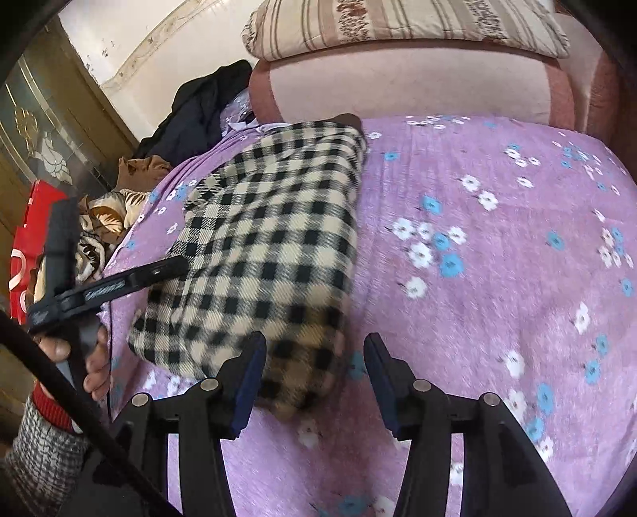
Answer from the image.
Q: Checking: how far is pixel (104,261) from my camera right now? Answer in cm. Number only.
A: 43
Q: Compare the depth of pixel (314,130) and pixel (141,162). Which is farther?
A: pixel (141,162)
Q: Now determine: pixel (330,408) or pixel (251,77), which is farther from the camera?
A: pixel (251,77)
Q: How far is pixel (104,261) away from pixel (141,162)? Answer in cm. Number only.
A: 28
Q: Next: pixel (183,119) or pixel (138,385), which is closer to the camera?
A: pixel (138,385)
Q: How far apart are pixel (138,385) and pixel (251,77) in real space, point to point? Answer in cm. Number only.
A: 70
Q: how far between pixel (314,130) and pixel (183,119)
Answer in cm. Number only.
A: 52
